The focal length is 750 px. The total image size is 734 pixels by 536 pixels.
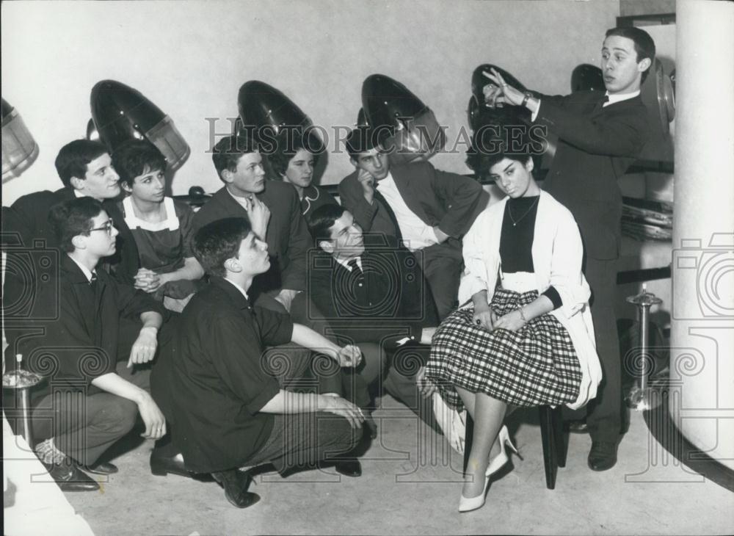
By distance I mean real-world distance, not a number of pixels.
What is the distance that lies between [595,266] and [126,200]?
1836 mm

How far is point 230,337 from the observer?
7.68ft

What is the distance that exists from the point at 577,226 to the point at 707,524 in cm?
106

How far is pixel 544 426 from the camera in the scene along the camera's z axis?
256cm

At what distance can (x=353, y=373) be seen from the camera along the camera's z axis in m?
2.88

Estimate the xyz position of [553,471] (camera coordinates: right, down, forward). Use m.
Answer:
(0.65, 0.71, 2.59)

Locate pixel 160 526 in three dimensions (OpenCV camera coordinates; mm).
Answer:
(-655, 821, 2373)

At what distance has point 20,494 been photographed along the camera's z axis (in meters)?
2.43

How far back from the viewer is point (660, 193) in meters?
3.72

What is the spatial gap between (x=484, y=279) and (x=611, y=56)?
0.93 m

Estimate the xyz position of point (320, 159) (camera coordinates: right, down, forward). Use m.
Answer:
(-0.22, -0.51, 3.50)

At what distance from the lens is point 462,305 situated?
2.71m

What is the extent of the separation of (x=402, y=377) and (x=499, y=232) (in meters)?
0.70

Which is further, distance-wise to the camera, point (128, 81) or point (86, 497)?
point (128, 81)

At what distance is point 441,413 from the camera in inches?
111

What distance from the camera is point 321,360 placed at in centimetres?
276

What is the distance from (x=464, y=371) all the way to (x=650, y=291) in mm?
1596

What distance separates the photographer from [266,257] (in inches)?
98.7

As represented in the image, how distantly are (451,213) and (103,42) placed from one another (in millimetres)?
1589

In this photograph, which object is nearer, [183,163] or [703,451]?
[703,451]

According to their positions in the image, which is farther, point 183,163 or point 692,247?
point 183,163
